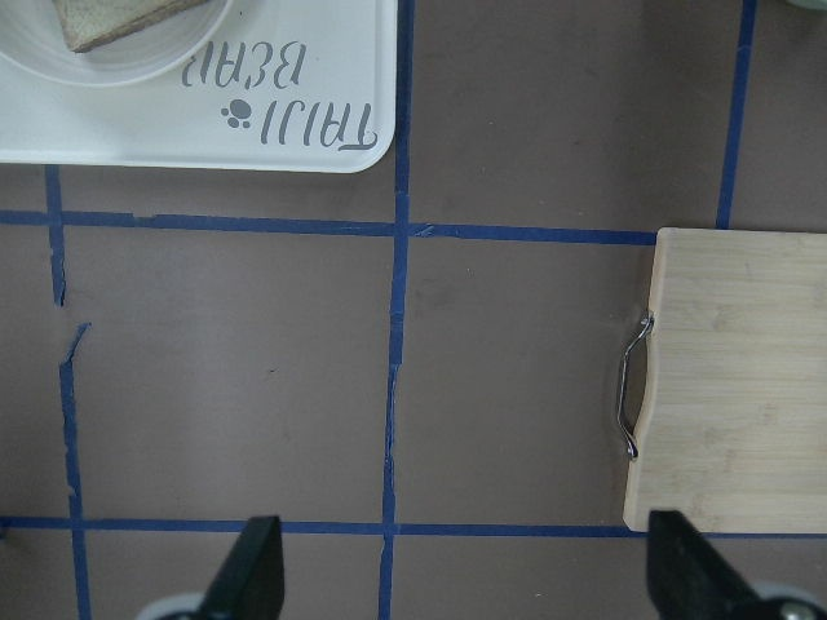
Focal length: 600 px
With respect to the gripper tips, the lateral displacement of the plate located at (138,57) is 7.9 inches to the left.
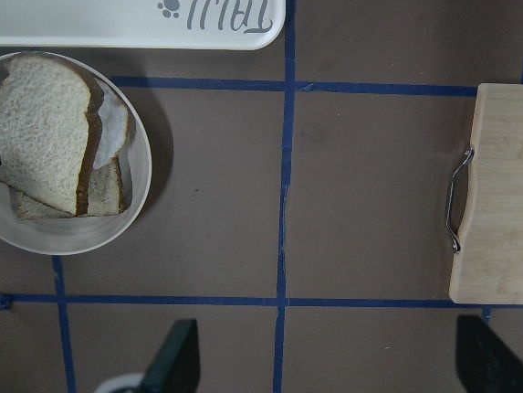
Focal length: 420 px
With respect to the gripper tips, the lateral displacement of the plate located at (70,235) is 9.7 inches to the left.
